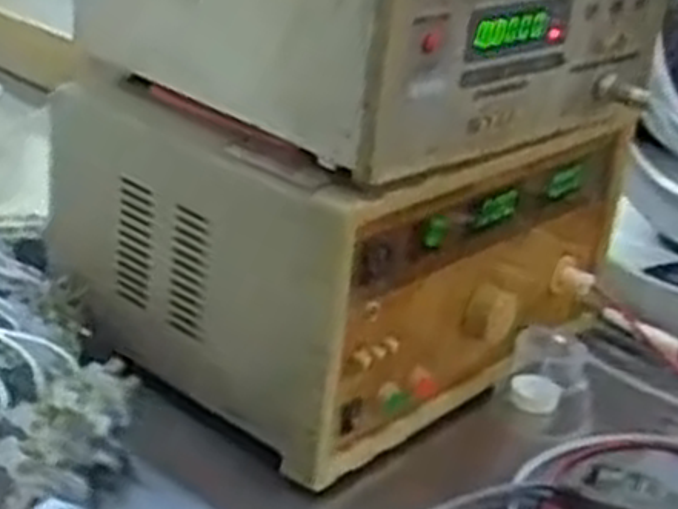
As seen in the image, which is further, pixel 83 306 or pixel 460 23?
pixel 83 306

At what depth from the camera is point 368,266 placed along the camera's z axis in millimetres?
621

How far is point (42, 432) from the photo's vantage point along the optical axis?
61.0 centimetres

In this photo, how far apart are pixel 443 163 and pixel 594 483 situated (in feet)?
0.652

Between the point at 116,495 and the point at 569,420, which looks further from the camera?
the point at 569,420

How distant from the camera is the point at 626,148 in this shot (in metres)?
0.915

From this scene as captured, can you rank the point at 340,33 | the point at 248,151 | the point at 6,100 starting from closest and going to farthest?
the point at 340,33 → the point at 248,151 → the point at 6,100

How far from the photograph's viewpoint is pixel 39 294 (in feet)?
2.353

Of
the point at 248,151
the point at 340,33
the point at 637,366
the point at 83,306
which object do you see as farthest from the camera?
the point at 637,366

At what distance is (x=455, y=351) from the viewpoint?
0.773m

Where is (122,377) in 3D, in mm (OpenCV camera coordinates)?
(-122, 69, 660)

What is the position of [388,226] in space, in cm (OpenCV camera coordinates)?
(2.6, -1.5, 62.7)

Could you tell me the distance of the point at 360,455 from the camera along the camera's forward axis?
2.255ft

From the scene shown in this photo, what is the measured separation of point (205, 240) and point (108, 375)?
93 millimetres

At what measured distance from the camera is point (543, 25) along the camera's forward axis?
0.667 meters

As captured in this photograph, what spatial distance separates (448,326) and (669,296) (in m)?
0.194

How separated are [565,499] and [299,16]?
11.98 inches

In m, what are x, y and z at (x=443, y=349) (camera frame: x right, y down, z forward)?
(0.067, 0.061, 0.764)

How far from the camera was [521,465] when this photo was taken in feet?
2.456

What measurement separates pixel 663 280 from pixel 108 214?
41.2 cm

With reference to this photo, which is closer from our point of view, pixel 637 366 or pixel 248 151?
pixel 248 151

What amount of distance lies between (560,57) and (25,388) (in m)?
0.367

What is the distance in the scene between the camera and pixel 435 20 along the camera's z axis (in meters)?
0.588
